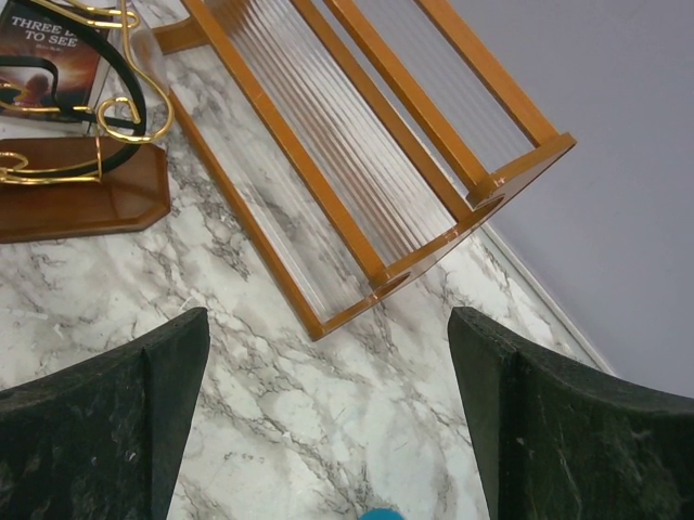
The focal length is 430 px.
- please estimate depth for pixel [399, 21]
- Its depth is about 37.2 cm.
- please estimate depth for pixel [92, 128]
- Its depth is about 55.4 cm.
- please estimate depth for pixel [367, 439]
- Its depth is about 49.9 cm.
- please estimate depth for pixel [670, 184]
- Its depth is about 45.1 cm.
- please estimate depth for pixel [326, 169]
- Its depth is about 62.5 cm.
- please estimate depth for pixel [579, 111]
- Its depth is about 48.5 cm.
